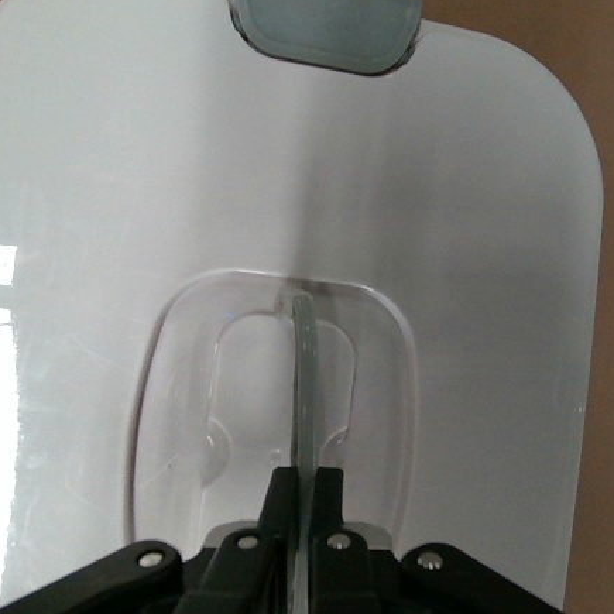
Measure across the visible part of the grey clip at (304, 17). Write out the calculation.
Real size ~ 6.4 cm
Edge pixels: (236, 2), (411, 42)
Apparent size = sqrt((411 - 236)**2 + (42 - 2)**2) = 180 px
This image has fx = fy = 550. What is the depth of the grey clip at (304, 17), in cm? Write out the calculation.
Distance = focal length * real size / apparent size = 550 * 6.4 / 180 = 19.6 cm
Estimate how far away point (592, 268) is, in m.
0.220
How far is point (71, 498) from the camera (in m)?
0.182
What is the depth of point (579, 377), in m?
0.218
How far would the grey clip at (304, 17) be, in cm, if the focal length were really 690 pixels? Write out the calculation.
Distance = focal length * real size / apparent size = 690 * 6.4 / 180 = 24.5 cm
